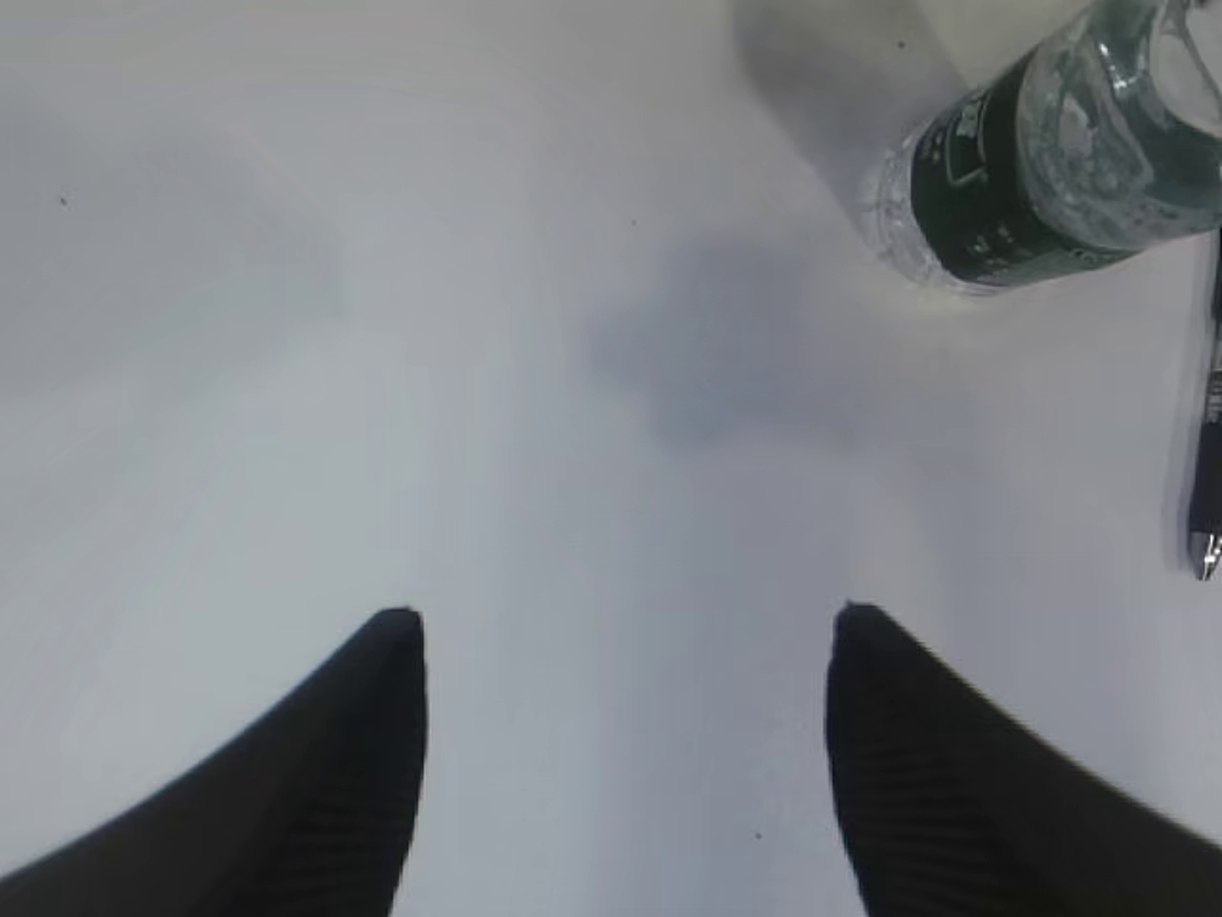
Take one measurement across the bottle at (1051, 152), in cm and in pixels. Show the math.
Real size ≈ 5.5 cm
Opposite edges: (1029, 54), (1079, 270)
Size in the image = √((1079 − 1029)² + (270 − 54)²) = 222 px
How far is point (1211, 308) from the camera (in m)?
0.318
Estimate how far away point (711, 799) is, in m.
0.286
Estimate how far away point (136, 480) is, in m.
0.259
